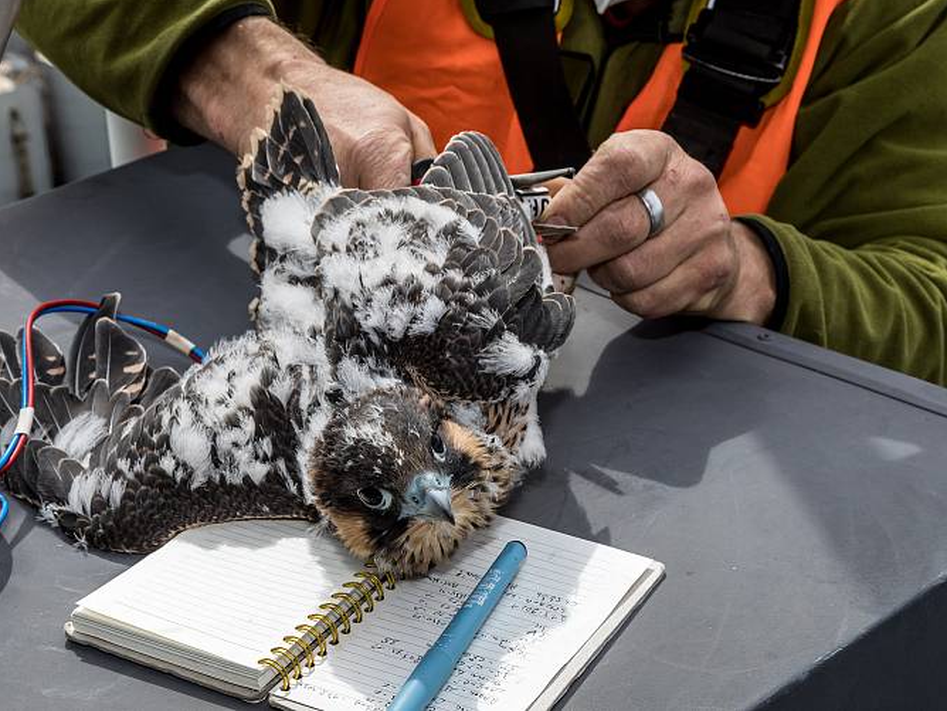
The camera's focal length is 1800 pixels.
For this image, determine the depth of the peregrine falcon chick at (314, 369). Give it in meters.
0.719 meters

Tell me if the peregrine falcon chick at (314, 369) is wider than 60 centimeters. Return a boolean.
False

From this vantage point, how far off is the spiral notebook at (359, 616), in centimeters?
66.7 centimeters

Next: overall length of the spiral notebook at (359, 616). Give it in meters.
0.203 meters

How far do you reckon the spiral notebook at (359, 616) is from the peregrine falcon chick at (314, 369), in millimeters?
105 millimeters

